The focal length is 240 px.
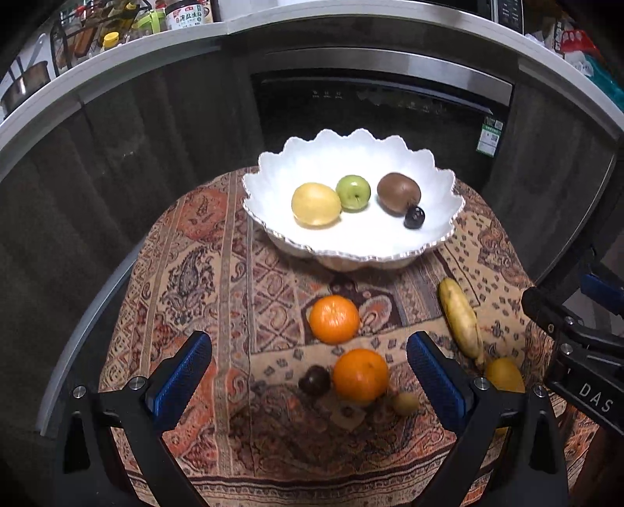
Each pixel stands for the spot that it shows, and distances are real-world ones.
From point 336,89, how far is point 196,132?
329mm

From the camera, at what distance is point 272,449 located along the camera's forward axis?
6.34 inches

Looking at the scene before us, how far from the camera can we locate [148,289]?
0.277 meters

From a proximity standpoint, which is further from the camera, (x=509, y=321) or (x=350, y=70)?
(x=350, y=70)

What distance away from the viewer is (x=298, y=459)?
0.154 metres

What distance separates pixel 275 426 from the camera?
175 mm

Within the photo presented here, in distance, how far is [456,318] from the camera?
0.204 metres

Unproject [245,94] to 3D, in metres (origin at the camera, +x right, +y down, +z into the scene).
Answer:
(-0.169, -0.451, 0.501)

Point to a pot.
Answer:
(23, 84)

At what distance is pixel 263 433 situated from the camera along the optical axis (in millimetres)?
171

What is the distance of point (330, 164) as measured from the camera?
0.375m

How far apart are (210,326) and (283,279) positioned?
0.326 feet

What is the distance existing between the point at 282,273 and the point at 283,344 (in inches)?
3.37

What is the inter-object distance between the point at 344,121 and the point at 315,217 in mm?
339

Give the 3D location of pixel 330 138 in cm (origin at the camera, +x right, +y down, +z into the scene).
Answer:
(3.8, -21.6, 37.0)

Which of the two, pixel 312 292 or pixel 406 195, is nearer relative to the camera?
pixel 312 292

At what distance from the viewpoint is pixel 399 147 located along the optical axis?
34.2cm

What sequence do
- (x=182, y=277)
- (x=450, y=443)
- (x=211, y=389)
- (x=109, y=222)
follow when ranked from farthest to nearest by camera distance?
(x=109, y=222) > (x=182, y=277) > (x=211, y=389) > (x=450, y=443)
